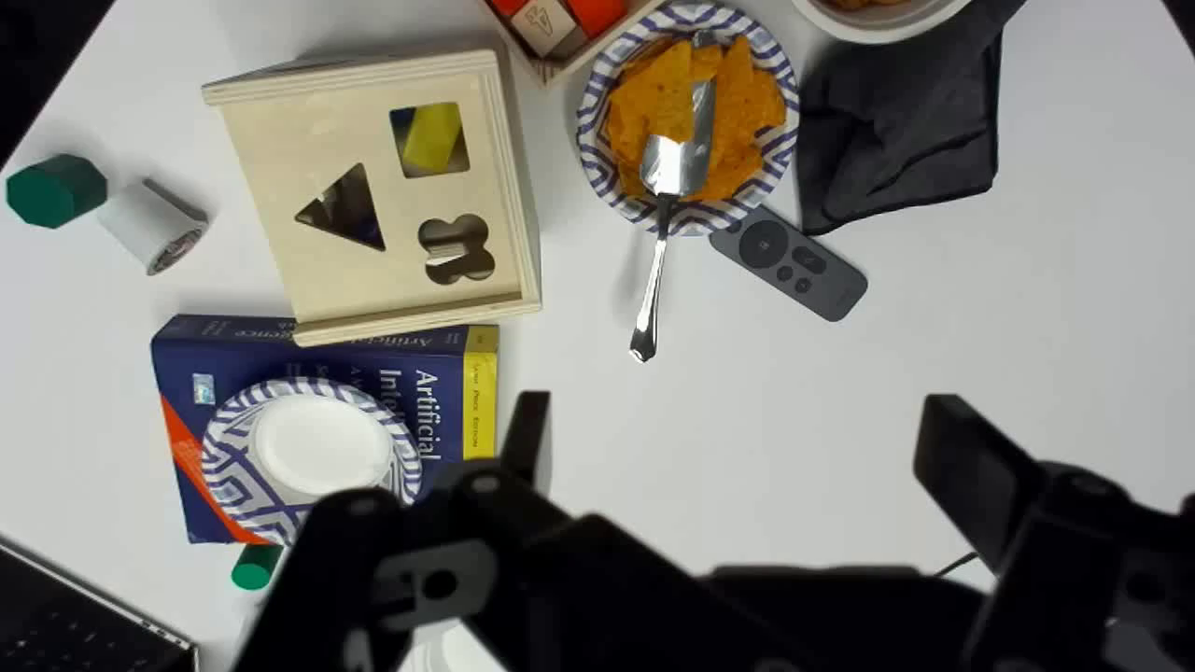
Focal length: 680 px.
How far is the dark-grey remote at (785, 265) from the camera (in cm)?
51.6
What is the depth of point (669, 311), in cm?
55.3
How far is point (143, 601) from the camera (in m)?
0.647
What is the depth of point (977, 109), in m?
0.495
